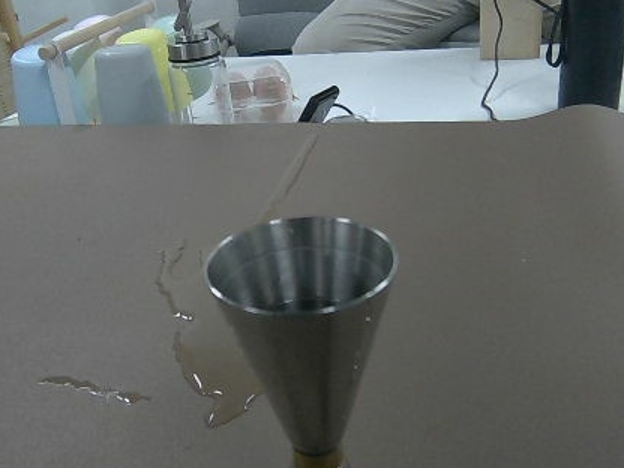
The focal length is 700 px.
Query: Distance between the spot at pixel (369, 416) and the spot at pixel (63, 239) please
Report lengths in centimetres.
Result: 26.6
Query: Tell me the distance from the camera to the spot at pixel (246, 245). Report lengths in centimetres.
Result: 18.4
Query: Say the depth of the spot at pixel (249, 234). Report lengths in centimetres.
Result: 18.4
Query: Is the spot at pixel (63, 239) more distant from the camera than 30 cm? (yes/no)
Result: yes
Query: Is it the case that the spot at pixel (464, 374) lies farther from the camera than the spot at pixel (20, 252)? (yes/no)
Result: no
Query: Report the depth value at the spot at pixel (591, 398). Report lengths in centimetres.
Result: 28.3
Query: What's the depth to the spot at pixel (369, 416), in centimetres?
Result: 28.6
